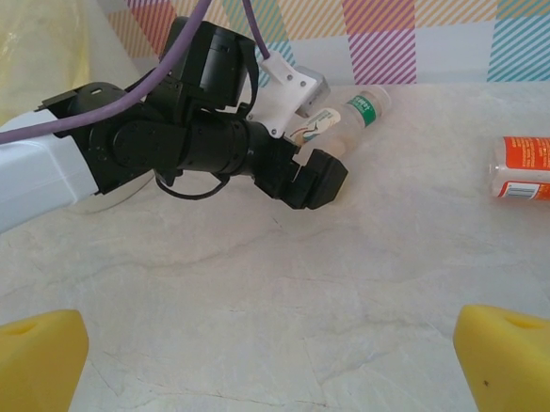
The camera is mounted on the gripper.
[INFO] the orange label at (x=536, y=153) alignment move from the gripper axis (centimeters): 23.6 right / 4.2 down
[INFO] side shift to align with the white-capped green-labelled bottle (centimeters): 8.4 right
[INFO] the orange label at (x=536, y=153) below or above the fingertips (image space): above
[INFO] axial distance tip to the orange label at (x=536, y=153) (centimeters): 23.4
